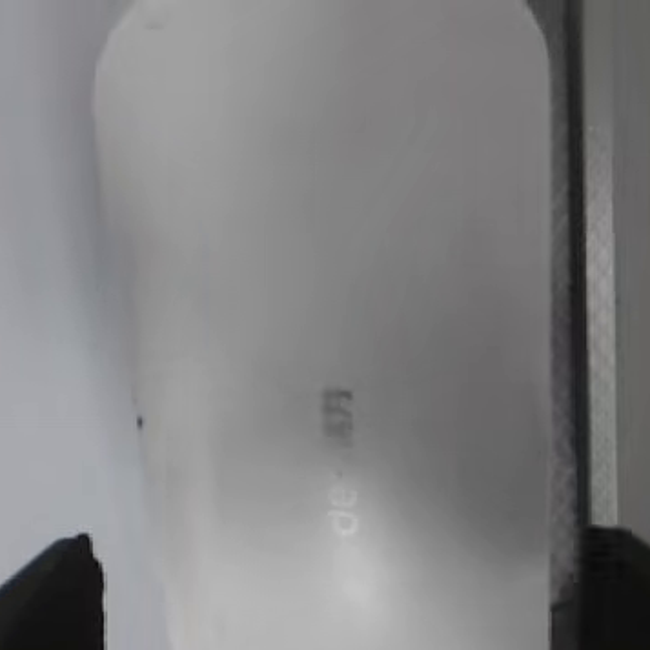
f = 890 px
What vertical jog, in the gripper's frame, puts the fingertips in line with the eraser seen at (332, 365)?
0.025 meters up

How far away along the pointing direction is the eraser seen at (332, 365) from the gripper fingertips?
around 0.019 meters

